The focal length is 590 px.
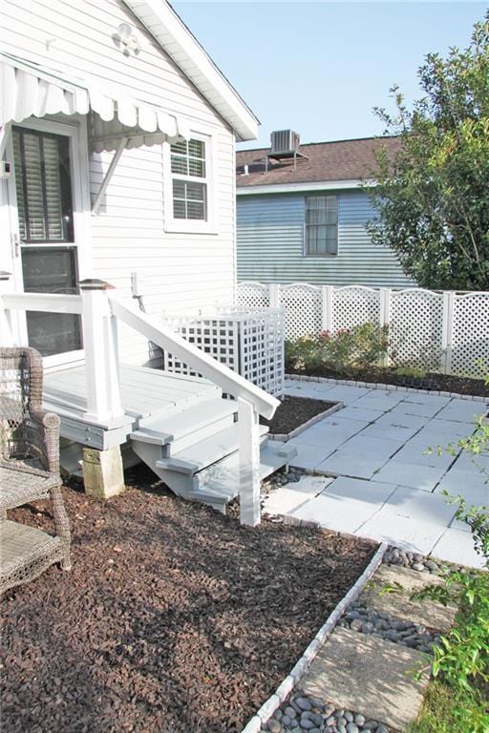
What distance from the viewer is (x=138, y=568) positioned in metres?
3.14

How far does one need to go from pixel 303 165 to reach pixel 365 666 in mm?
14496

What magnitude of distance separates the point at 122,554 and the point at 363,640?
139 centimetres

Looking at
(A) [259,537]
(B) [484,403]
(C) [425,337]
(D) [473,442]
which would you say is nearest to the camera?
(D) [473,442]

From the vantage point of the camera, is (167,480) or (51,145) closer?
(167,480)

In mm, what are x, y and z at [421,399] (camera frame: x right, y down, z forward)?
(2184, 406, 7238)

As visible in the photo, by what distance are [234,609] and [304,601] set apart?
1.18ft

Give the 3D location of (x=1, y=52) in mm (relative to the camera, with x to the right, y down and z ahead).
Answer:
(-1612, -2088, 3895)

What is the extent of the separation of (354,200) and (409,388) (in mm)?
7617

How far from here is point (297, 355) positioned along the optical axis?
340 inches

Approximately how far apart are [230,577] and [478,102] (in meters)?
7.36

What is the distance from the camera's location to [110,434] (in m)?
3.98

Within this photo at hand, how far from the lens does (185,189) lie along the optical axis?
6926 mm

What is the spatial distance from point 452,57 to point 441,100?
1.77ft

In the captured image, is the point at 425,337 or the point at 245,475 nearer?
the point at 245,475

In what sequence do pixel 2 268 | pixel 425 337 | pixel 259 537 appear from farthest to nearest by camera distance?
pixel 425 337 > pixel 2 268 > pixel 259 537

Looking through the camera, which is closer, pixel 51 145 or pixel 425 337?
pixel 51 145

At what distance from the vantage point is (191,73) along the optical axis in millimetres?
6531

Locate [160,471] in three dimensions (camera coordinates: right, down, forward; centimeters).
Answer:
(-59, 74, 413)

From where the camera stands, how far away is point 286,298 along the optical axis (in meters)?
9.62

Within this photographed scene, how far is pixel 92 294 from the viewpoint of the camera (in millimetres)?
3875

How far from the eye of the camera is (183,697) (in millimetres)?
2234

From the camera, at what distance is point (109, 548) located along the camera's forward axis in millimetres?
3340
